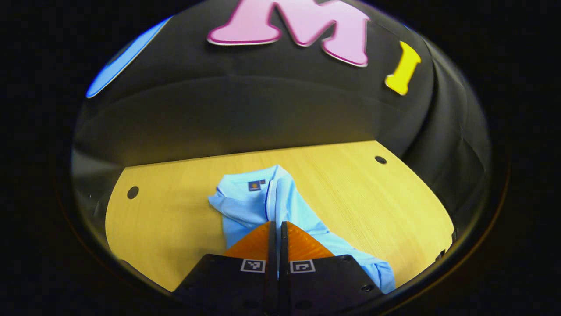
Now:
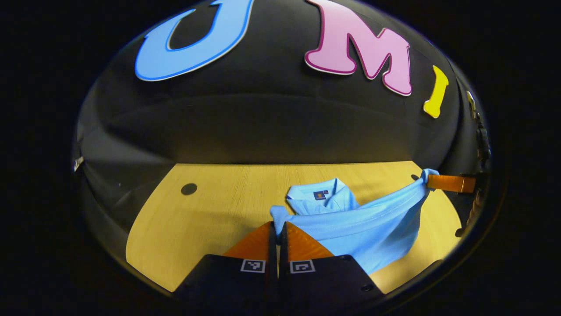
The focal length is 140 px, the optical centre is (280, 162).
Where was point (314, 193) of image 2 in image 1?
[249, 183]
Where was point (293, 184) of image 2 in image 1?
[226, 174]
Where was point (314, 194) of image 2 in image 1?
[248, 184]
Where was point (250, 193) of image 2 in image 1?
[184, 190]
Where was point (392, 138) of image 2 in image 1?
[347, 116]
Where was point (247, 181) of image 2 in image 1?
[182, 177]
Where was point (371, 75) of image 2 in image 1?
[303, 42]
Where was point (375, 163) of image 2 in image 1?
[331, 144]
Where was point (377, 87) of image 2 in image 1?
[314, 55]
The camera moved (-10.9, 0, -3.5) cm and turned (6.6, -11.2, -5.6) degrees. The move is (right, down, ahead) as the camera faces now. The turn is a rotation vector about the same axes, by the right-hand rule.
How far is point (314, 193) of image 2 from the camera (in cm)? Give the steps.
Same point in image 1: (249, 183)
Lens distortion: too large to triangulate
Depth ≈ 34.9 cm
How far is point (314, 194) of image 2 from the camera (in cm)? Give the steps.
Same point in image 1: (248, 184)
Lens distortion: too large to triangulate
Depth ≈ 34.7 cm
